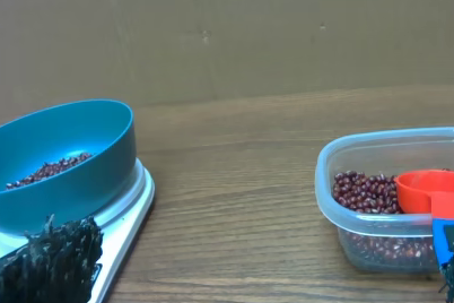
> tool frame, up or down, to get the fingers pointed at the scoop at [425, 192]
down
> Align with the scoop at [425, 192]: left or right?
right
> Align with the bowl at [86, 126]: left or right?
left
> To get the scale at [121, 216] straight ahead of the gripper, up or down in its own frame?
down
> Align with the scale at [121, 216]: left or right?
left
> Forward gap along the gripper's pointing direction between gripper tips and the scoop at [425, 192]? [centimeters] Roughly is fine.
15
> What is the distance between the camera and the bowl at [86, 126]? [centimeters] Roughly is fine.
43
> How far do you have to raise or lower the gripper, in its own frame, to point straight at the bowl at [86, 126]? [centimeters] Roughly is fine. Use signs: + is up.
-13
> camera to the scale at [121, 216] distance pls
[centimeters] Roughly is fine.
35
